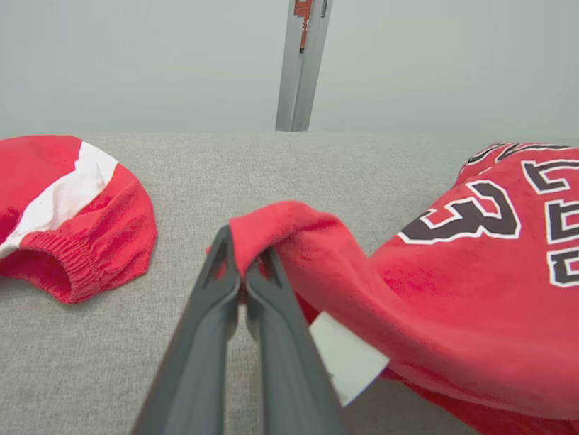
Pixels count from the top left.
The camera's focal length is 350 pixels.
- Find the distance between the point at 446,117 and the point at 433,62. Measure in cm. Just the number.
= 13.9
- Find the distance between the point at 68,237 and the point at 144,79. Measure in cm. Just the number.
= 54.3
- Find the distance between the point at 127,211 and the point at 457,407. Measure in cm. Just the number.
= 23.0
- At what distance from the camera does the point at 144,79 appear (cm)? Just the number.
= 62.3
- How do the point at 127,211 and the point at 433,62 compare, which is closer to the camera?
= point at 127,211
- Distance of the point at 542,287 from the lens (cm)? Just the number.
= 21.0
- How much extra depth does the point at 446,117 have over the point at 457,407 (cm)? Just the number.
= 65.2
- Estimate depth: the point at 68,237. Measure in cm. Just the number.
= 18.0
